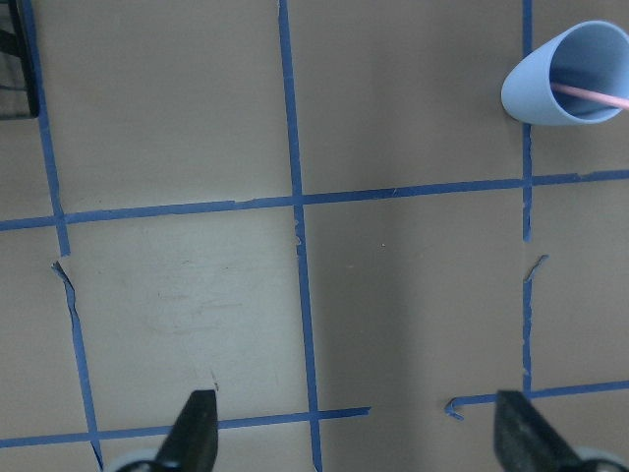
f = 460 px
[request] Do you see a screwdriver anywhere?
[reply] No
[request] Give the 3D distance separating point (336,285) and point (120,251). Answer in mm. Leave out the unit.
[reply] 225
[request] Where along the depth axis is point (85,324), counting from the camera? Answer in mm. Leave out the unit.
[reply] 475
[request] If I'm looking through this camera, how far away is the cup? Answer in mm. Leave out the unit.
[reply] 430
